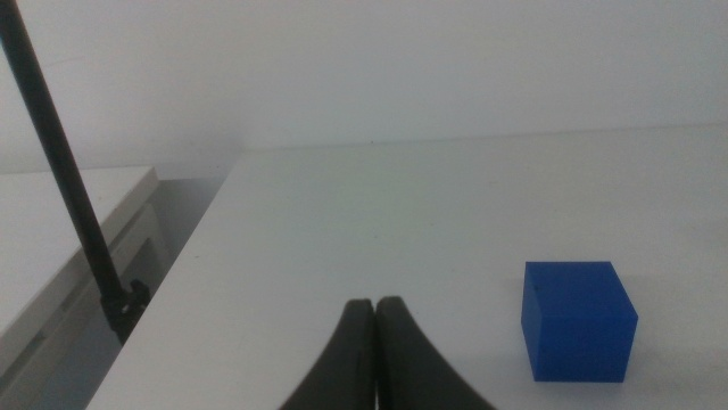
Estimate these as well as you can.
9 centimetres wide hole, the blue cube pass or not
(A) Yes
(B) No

A

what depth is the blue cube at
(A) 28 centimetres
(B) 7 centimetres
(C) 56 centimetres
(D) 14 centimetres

A

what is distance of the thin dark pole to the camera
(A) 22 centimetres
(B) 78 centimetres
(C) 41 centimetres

C

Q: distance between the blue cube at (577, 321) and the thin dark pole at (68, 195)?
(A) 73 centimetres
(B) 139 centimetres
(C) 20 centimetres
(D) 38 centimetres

D

